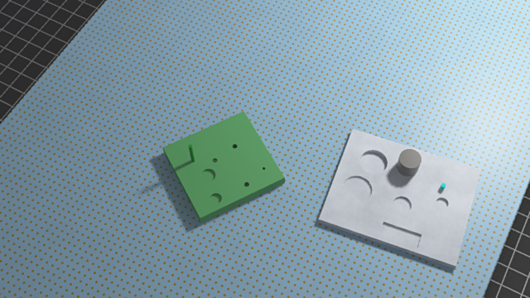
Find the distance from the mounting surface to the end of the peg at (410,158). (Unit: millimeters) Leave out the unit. 27
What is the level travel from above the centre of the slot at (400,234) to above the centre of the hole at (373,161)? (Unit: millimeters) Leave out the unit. 127
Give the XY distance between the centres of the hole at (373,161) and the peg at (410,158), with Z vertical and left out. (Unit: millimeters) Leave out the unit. 53
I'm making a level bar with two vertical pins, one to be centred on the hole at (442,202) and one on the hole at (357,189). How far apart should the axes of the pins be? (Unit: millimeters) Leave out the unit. 131
